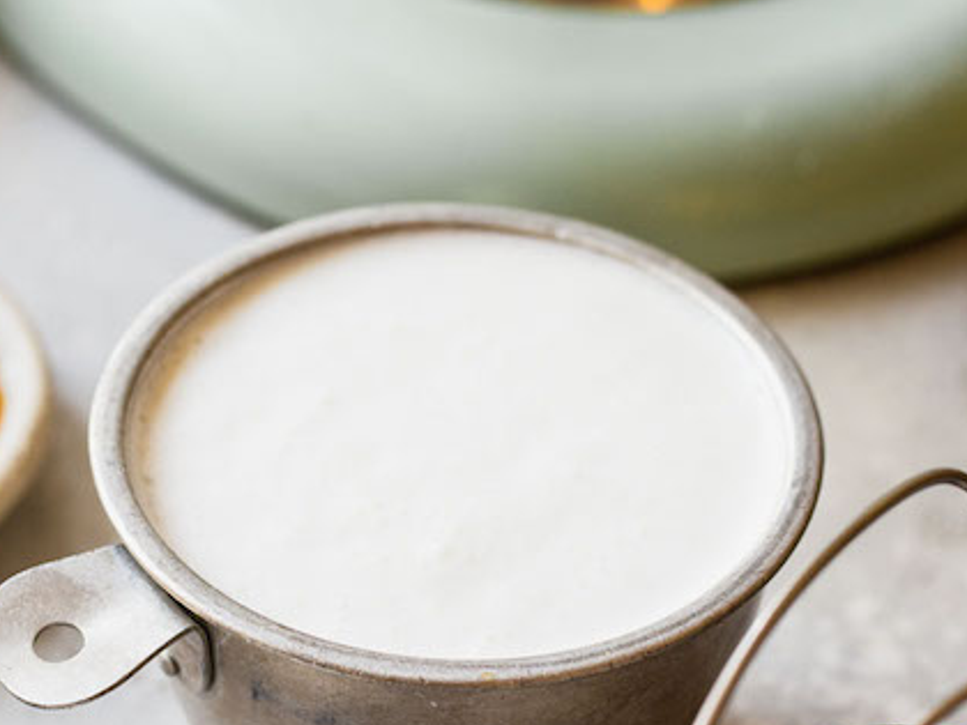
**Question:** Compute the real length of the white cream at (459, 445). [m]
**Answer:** 0.077 m

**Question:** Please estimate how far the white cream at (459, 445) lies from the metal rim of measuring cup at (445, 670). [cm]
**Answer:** 4.1 cm

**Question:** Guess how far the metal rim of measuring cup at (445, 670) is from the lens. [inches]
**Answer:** 16.8 in

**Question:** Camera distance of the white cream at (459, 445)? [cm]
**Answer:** 46.0 cm

